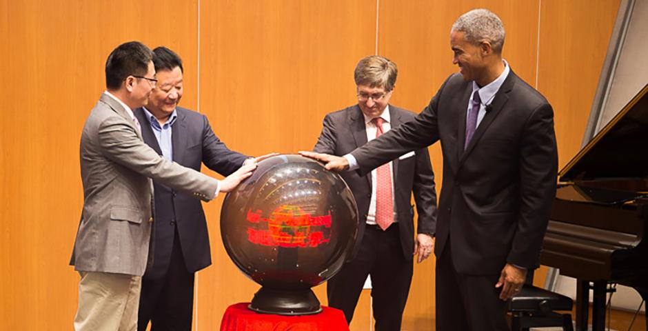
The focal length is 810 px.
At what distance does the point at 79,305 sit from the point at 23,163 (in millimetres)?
2095

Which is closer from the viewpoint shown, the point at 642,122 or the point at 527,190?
the point at 527,190

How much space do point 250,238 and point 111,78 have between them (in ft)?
3.26

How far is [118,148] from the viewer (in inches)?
120

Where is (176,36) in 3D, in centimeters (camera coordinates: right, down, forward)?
(-95, -83, 521)

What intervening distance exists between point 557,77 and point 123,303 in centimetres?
439

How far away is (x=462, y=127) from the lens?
10.3 ft

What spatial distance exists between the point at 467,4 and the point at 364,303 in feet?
7.66

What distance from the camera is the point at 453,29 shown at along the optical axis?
3.08 metres

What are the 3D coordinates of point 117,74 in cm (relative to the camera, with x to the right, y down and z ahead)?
(-81, -36, 317)

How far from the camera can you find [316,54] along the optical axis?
5.59m

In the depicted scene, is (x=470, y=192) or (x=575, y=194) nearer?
(x=470, y=192)

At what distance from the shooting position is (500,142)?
2992 millimetres

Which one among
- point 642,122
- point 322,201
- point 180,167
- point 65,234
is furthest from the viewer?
point 65,234

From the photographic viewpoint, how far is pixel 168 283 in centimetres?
348

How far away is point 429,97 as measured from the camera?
233 inches

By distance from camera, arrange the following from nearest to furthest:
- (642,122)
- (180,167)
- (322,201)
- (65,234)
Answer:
(322,201) < (180,167) < (642,122) < (65,234)

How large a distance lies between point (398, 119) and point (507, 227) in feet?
3.70

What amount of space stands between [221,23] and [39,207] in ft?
5.39

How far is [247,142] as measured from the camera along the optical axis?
5.45m

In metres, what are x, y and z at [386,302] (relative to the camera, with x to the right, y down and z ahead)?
(0.31, 0.68, 4.00)

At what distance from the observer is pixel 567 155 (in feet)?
21.6

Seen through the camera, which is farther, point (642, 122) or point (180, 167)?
point (642, 122)
